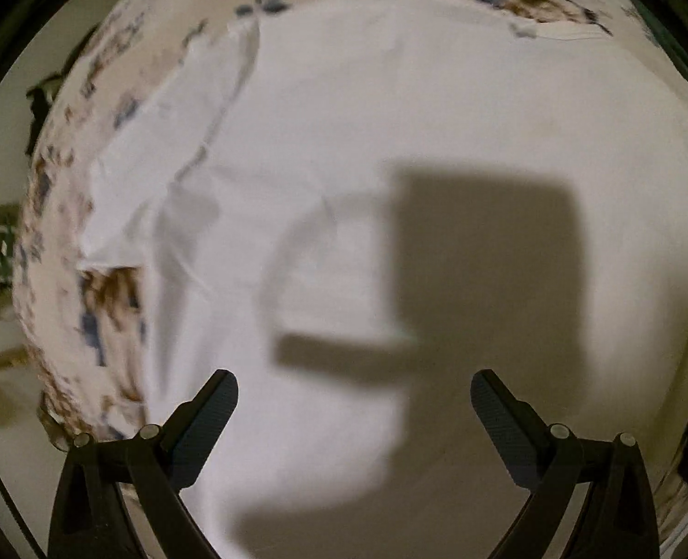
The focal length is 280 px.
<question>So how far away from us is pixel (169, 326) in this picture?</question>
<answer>13.6 centimetres.</answer>
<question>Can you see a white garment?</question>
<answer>Yes.</answer>
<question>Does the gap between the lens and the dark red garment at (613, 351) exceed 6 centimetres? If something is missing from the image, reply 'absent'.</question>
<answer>absent</answer>
